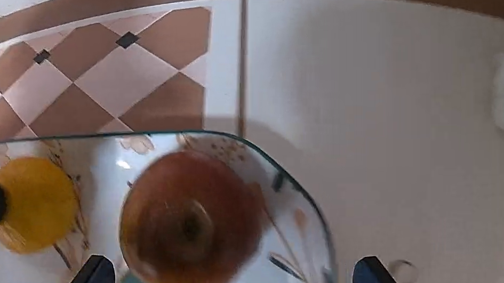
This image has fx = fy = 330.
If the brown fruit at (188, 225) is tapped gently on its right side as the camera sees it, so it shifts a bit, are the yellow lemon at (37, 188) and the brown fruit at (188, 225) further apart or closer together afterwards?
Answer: closer together
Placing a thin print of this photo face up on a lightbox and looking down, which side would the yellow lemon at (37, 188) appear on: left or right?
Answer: left
